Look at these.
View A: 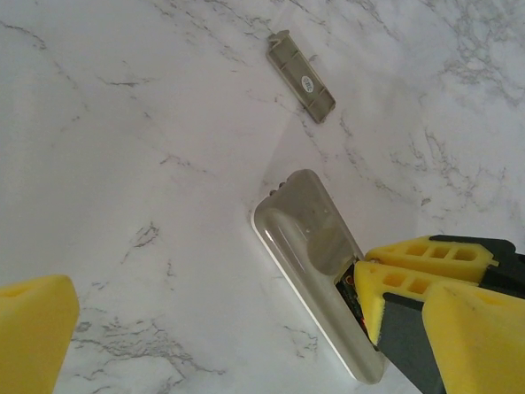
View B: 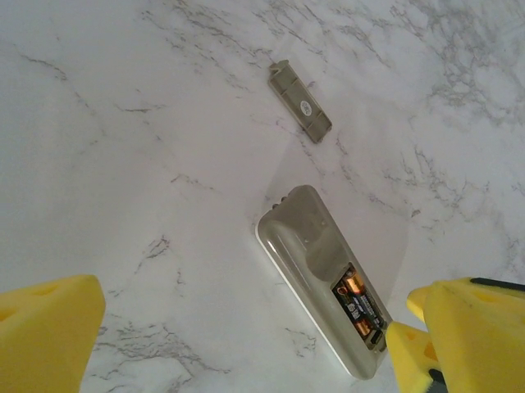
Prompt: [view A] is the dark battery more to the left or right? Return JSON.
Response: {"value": "right"}

